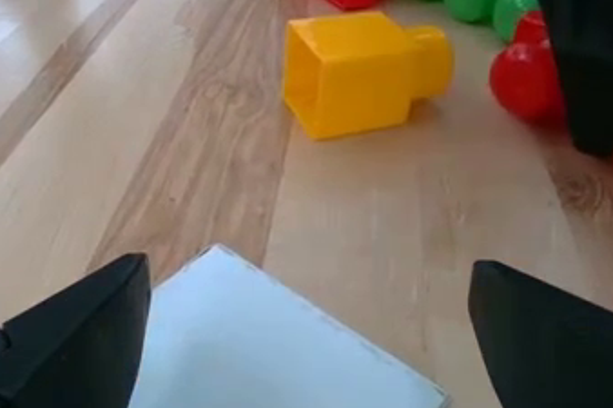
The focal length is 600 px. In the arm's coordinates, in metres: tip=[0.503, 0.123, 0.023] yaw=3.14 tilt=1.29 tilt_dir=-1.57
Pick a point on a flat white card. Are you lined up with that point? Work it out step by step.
Flat white card: at (256, 378)
Where the gripper would land if it went straight down: (309, 335)
Gap right in the image ≈ -0.011 m
Gap up in the image ≈ -0.009 m
Image right, in the arm's axes = (cos(yaw), sin(yaw)) = (cos(3.14), sin(3.14)) = (-1.000, 0.002)
Image up, in the arm's axes = (-sin(yaw), cos(yaw)) = (-0.002, -1.000)
Move = gap right × image right + gap up × image up = -0.011 × (-1.000, 0.002) + (-0.009) × (-0.002, -1.000) = (0.011, 0.009) m
Goal = tip + move = (0.503, 0.123) + (0.011, 0.009) = (0.514, 0.132) m
Distance to move = √(0.011² + 0.009²) = 0.014 m
Lined up (within 0.02 m)? 0.014 < 0.02, so yes
